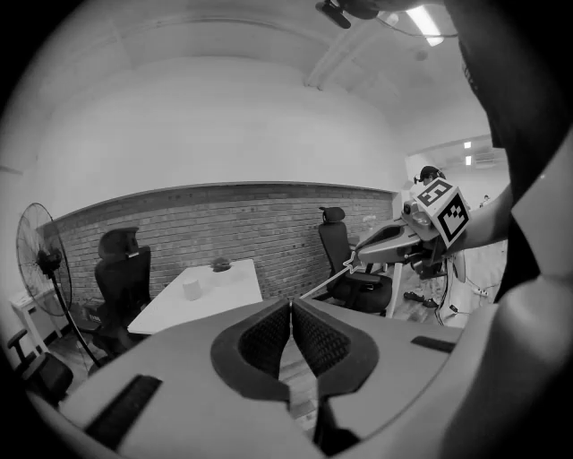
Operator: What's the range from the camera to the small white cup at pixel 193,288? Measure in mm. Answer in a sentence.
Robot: The small white cup at pixel 193,288 sits about 553 millimeters away.
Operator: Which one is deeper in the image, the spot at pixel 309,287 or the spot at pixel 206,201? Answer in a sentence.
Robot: The spot at pixel 309,287 sits farther back.
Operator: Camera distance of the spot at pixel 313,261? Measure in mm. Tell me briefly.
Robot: Depth: 1556 millimeters.
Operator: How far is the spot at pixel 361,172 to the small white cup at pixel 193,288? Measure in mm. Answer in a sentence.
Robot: The distance is about 2097 millimeters.
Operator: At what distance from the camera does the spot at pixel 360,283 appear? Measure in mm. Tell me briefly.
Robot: 886 millimeters or so.
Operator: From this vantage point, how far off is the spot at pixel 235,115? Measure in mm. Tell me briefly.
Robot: Around 974 millimeters.
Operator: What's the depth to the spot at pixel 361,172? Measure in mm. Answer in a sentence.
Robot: I'd estimate 1611 millimeters.
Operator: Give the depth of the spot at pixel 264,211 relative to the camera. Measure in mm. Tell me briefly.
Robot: Around 1294 millimeters.
